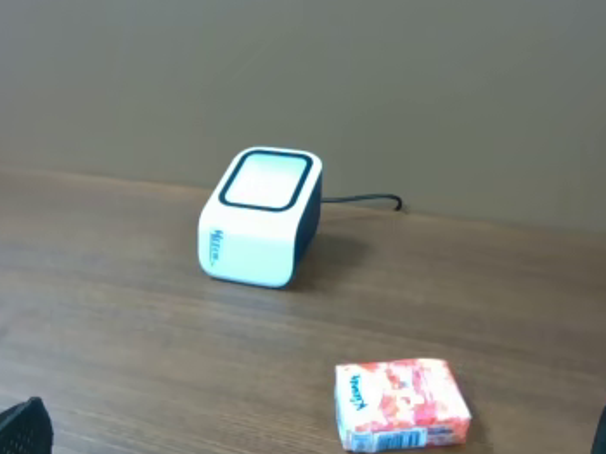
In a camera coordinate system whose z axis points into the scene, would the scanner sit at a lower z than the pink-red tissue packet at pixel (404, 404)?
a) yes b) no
b
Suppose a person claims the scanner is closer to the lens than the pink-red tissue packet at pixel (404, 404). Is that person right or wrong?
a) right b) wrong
b
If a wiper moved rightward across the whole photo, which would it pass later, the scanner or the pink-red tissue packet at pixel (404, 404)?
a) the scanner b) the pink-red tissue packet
b
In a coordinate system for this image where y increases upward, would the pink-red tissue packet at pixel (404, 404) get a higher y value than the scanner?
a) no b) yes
a
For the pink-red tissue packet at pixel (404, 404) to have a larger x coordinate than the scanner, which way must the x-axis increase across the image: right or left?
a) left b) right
b
